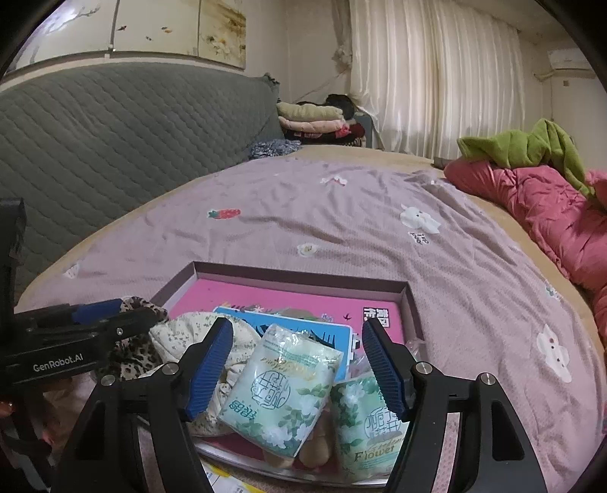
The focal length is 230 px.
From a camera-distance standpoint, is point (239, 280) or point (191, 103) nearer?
point (239, 280)

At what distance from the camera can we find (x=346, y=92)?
6.888 feet

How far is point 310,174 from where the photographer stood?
0.73m

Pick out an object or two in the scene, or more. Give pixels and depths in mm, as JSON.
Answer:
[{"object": "pale green tissue pack", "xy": [282, 391], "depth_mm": 122}]

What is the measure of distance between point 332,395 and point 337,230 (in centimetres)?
33.4

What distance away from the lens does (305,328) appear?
247mm

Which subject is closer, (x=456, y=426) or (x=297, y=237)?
(x=456, y=426)

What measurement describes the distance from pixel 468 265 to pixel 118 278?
58.9 centimetres

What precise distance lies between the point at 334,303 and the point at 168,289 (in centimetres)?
21.7

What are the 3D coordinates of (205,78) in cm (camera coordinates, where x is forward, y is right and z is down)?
(79.5, -44.5, -86.2)

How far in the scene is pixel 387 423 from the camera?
112 millimetres

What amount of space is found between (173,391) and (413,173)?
0.96 meters

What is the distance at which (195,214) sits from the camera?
50.9 centimetres

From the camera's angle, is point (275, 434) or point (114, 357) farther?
point (114, 357)

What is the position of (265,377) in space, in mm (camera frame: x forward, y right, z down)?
(129, -21, 71)

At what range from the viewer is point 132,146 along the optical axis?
21.67 inches

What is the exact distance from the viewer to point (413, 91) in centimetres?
180.7

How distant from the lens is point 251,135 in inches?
47.89
